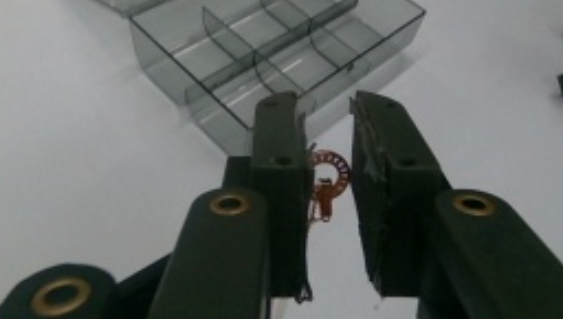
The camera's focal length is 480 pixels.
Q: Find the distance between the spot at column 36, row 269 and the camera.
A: Approximately 26.0 centimeters.
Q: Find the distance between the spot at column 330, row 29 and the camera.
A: Approximately 39.4 centimeters.
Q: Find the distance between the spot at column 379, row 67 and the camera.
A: Approximately 38.5 centimeters.
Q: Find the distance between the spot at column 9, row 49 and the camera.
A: Approximately 34.7 centimeters.
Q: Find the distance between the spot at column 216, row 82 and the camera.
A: Approximately 33.5 centimeters.
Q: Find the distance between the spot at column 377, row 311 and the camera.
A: Approximately 27.1 centimeters.
